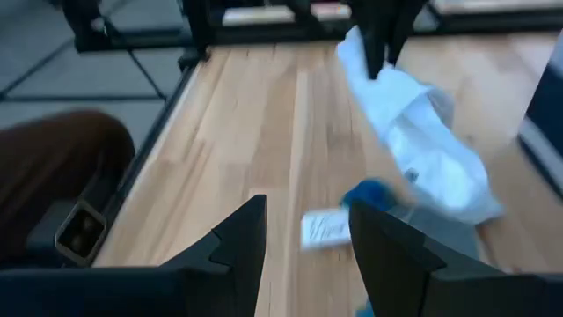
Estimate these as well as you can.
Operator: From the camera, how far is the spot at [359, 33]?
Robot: About 9.7 in
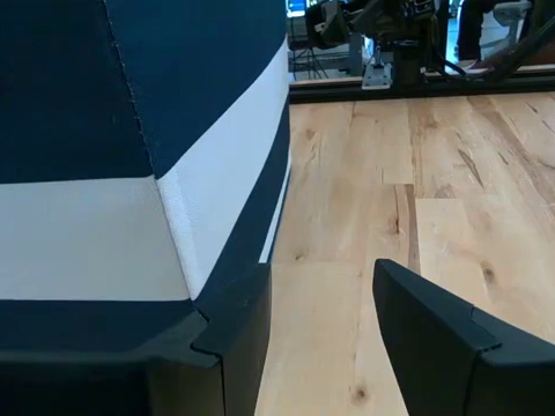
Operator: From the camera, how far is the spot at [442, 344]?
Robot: About 2.6 in
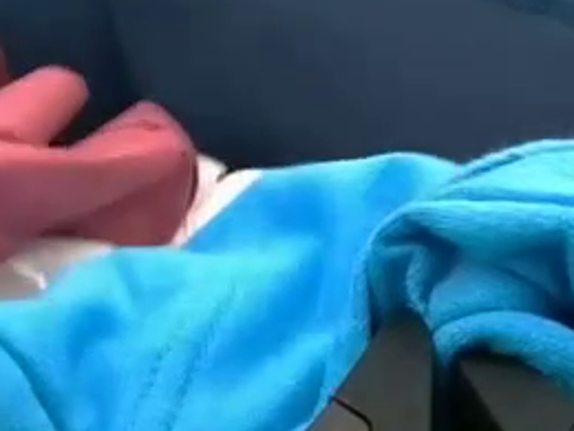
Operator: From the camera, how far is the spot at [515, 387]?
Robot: About 3.0 in
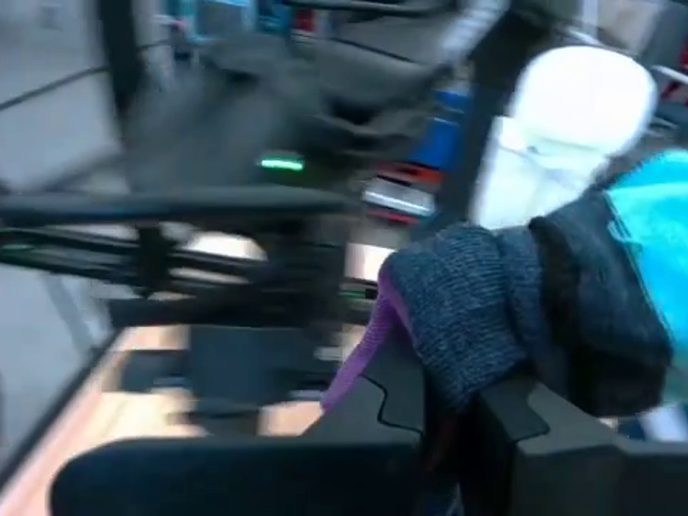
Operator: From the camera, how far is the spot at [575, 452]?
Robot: About 1.7 in
